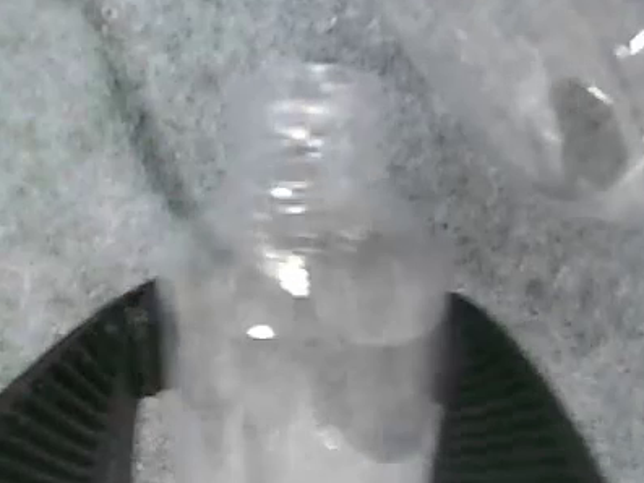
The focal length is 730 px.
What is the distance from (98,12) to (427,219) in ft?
0.210

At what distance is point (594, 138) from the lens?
123 mm

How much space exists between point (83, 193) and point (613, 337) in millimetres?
101

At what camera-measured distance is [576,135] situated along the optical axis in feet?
0.403

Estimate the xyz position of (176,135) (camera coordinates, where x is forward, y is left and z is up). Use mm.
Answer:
(118, 24, 17)

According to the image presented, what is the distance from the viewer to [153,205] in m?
0.123

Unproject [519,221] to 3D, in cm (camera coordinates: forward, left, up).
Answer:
(13.0, -3.4, 0.4)

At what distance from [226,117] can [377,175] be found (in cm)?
2.7

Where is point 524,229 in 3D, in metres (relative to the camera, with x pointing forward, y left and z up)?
(0.131, -0.035, 0.002)

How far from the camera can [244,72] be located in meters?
0.114

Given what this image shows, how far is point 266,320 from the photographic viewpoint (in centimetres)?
12.3

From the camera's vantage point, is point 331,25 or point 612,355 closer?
point 331,25

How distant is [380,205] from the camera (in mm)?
123

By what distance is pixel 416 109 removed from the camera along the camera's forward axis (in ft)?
0.390

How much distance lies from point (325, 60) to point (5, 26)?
49 millimetres

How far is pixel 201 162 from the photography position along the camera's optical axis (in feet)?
0.394

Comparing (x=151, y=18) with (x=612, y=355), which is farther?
(x=612, y=355)

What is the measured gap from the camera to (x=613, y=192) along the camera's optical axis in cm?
12.9

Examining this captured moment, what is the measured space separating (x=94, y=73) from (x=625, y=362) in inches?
4.37

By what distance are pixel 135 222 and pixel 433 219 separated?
5.2 cm
